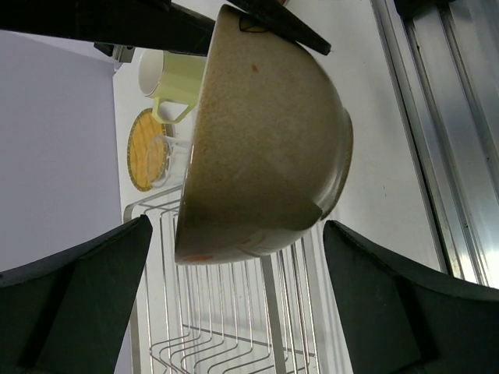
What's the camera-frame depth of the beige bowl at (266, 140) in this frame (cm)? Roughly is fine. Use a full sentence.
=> The distance between the lens and the beige bowl at (266, 140) is 10 cm.
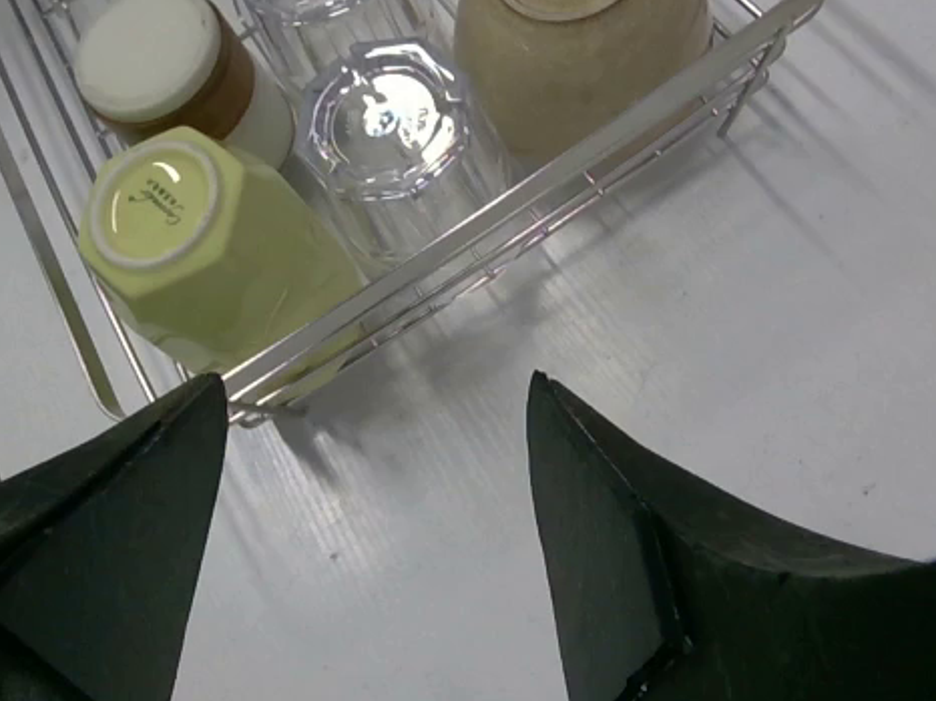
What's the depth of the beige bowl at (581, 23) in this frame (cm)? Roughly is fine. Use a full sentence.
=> The distance between the lens and the beige bowl at (581, 23) is 30 cm.
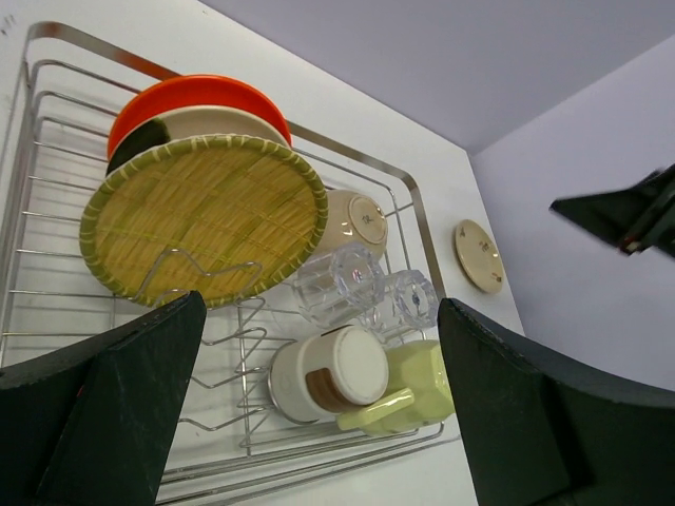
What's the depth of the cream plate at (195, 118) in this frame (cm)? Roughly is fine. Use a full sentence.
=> The distance between the lens and the cream plate at (195, 118) is 29 cm.
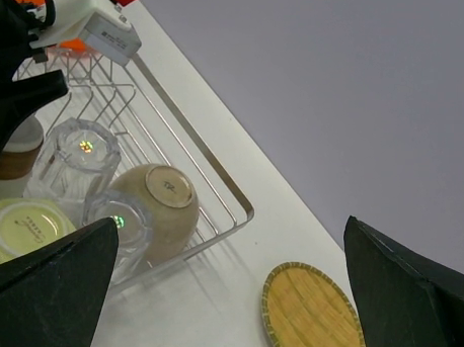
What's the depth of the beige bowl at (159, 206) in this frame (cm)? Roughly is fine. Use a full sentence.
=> The distance between the lens and the beige bowl at (159, 206) is 42 cm.
